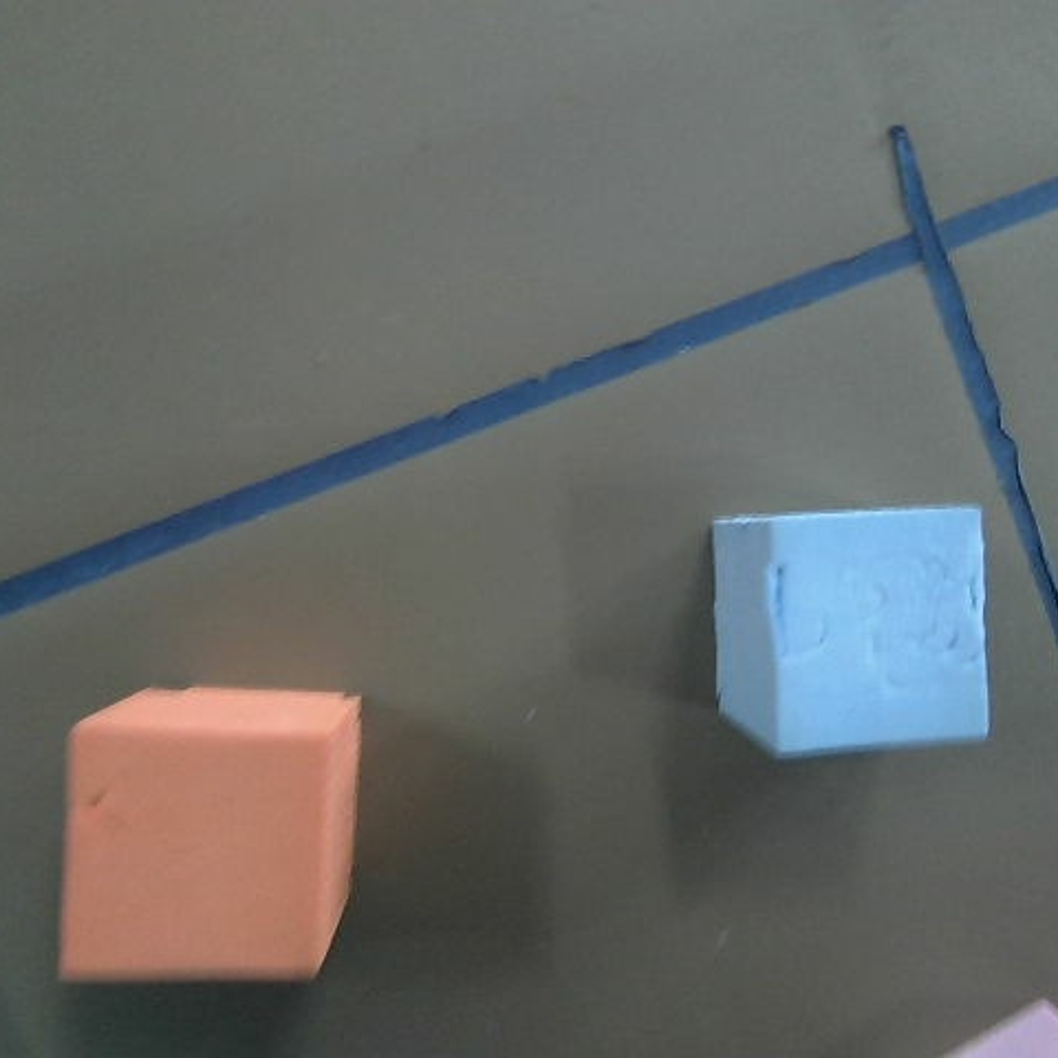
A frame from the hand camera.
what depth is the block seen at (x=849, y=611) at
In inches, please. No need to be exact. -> It's 9 in away.
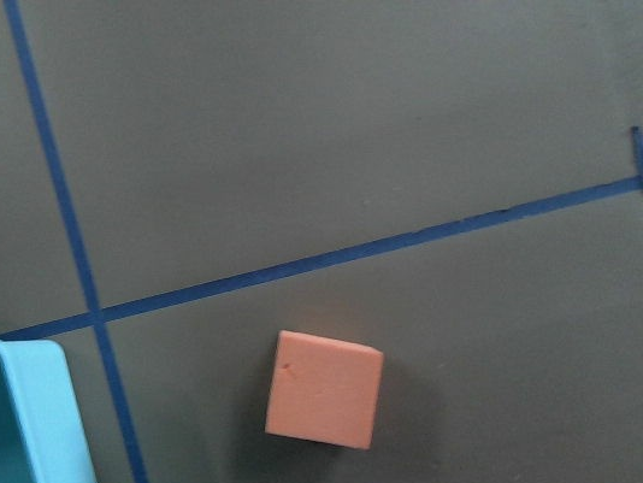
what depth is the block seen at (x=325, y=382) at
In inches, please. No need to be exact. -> It's 13 in away.
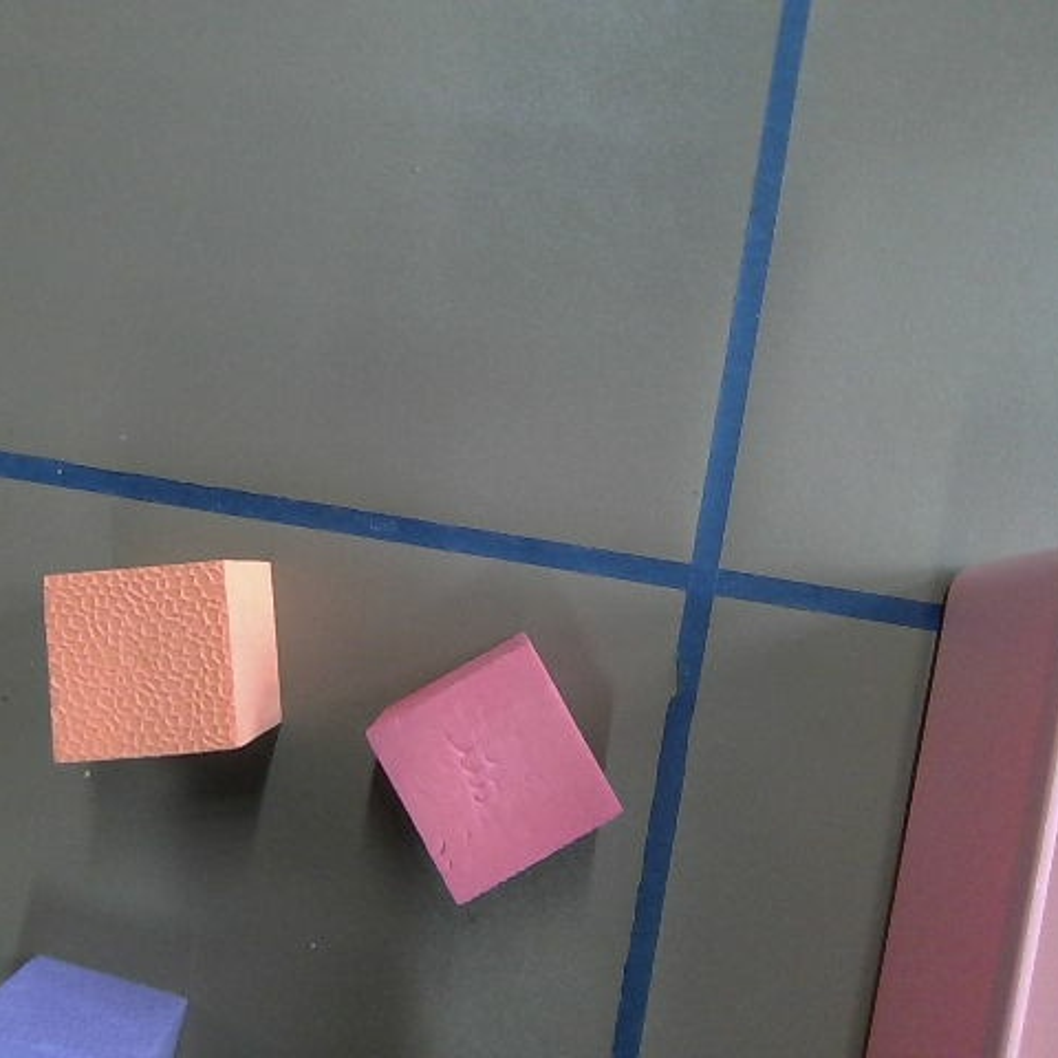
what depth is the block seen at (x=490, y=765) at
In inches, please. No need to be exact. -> It's 13 in away.
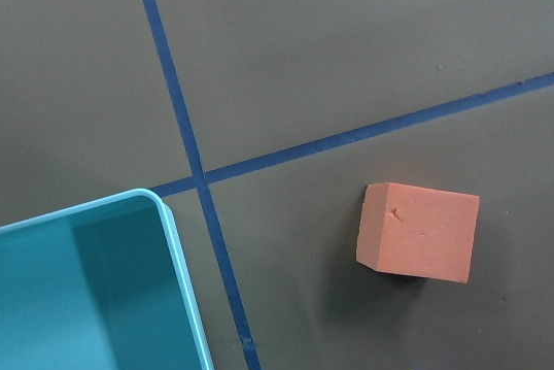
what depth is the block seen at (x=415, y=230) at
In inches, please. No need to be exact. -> It's 13 in away.
